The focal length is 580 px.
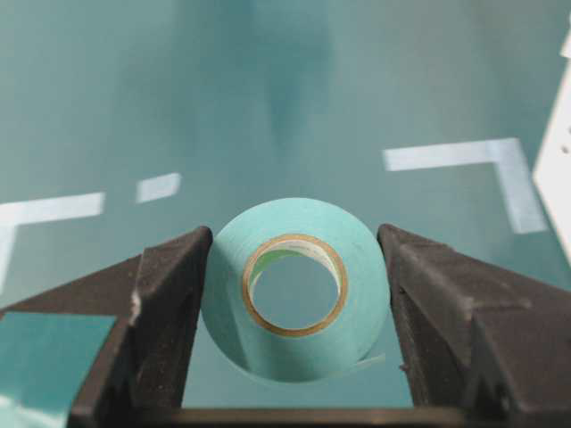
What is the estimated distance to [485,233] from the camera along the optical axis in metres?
0.349

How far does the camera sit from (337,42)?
44.9cm

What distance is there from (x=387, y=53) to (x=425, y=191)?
128 mm

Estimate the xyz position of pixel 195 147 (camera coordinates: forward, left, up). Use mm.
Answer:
(406, 61, 53)

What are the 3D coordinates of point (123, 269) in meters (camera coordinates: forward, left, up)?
(0.114, 0.031, -0.009)

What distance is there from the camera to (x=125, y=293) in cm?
10.0

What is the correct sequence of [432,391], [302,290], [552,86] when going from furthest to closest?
[552,86] > [302,290] > [432,391]

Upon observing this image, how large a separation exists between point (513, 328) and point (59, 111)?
16.53 inches

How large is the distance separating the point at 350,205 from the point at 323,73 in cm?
12.0

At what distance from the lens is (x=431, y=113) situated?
40.2cm

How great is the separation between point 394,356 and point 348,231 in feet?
0.574

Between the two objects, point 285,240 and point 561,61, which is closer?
point 285,240

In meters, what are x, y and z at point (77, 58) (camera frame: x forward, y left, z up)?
(0.468, 0.166, 0.133)

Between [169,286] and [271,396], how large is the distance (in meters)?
0.212

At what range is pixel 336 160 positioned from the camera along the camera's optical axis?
0.388m

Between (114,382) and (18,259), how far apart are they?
314mm

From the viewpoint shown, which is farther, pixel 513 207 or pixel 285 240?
pixel 513 207

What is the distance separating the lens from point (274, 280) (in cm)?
34.6

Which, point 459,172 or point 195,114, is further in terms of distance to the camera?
point 195,114

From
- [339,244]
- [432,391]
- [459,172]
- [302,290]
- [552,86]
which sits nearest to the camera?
[432,391]

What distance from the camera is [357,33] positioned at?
17.81 inches

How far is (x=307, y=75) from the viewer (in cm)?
43.3

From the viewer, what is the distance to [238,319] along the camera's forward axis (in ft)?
0.495
